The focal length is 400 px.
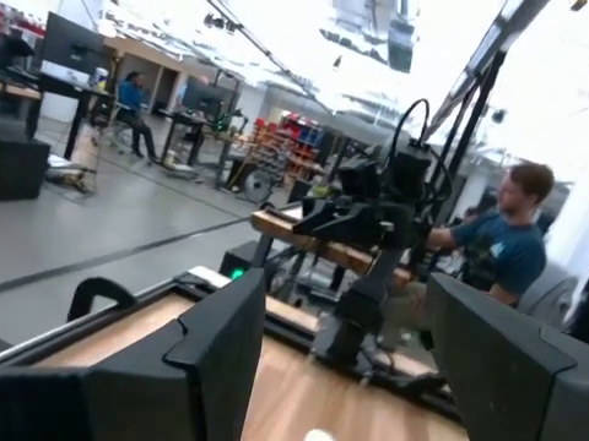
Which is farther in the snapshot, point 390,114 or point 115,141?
point 115,141

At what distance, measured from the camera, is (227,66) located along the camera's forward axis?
217.18 inches

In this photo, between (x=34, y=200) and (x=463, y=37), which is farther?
(x=463, y=37)

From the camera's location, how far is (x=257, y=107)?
5503mm

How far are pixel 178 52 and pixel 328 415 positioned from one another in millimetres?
5837

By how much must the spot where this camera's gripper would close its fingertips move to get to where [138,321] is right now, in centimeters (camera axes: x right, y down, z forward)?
(-28.6, 15.5, 59.0)

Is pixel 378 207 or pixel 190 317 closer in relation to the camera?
pixel 190 317

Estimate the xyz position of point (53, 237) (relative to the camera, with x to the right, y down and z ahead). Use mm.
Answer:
(-1803, 125, 3055)

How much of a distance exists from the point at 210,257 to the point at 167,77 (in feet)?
10.037

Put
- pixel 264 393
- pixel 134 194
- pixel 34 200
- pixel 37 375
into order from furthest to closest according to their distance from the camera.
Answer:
pixel 134 194 > pixel 34 200 > pixel 264 393 > pixel 37 375

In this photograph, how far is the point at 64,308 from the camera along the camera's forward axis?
2.256 m

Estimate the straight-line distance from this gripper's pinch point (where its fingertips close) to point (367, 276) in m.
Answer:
0.662

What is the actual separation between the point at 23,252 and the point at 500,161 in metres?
4.847

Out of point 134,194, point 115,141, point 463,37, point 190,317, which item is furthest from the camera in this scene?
point 115,141

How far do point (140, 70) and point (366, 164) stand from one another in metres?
5.581

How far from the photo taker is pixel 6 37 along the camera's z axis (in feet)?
10.615

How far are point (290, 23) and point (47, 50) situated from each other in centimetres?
287.8

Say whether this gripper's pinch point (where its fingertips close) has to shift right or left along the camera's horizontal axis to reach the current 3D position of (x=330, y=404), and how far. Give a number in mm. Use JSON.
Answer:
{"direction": "right", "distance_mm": 44}

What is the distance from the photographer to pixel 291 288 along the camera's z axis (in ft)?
7.962

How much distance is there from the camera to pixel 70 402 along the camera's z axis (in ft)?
0.117

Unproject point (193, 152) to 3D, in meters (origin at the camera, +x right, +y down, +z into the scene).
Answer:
(-1.401, -0.947, 5.622)

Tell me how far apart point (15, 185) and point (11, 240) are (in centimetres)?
81.0

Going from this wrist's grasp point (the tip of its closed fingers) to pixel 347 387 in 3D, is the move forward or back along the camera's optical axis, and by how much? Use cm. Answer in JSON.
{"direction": "forward", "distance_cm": 60.5}

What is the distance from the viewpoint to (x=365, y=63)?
517.7 centimetres

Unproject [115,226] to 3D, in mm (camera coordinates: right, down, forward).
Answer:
(-1623, 51, 3702)

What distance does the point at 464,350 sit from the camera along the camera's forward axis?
3.23 inches

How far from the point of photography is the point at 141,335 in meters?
0.661
